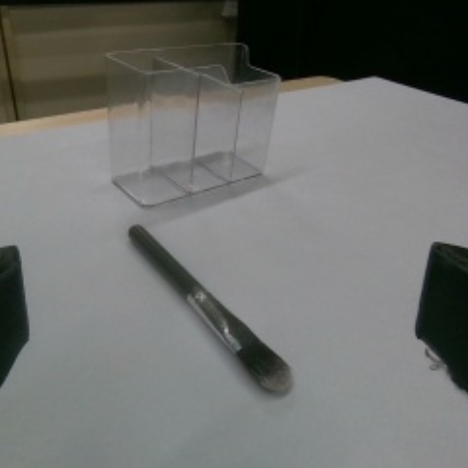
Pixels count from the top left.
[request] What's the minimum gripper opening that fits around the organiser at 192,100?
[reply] 13.1 centimeters
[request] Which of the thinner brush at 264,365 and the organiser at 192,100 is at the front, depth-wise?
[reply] the thinner brush
